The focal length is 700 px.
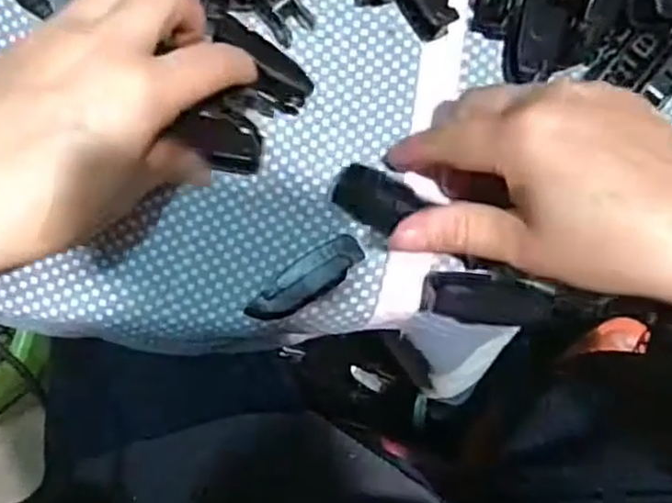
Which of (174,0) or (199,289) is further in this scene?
(199,289)

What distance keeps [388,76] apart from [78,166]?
0.15m

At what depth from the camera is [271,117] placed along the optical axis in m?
0.31

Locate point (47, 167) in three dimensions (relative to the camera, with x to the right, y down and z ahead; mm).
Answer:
(-95, -27, 225)

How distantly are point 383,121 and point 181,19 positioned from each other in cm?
10.0

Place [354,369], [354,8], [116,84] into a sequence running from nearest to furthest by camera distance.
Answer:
[116,84] < [354,8] < [354,369]

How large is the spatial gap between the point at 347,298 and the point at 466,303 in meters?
0.05

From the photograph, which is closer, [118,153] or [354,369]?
[118,153]

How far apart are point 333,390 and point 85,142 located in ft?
2.27

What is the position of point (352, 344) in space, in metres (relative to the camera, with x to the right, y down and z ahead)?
(0.018, 0.118, 0.869)

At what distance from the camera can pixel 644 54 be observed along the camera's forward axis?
12.66 inches

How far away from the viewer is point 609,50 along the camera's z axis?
318 millimetres

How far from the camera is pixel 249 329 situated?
0.31 metres

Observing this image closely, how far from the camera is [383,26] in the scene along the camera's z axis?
32.2 centimetres

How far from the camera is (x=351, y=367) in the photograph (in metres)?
0.87

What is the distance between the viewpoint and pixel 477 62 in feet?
1.06

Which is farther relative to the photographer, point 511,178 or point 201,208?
point 201,208

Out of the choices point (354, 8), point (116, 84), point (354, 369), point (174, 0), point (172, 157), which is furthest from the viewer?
point (354, 369)

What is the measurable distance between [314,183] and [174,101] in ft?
0.29

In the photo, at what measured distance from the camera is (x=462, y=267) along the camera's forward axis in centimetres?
31.3

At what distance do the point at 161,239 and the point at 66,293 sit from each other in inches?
1.88

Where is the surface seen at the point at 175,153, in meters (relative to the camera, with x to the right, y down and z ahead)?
(-0.068, -0.040, 0.290)

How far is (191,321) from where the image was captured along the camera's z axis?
305mm
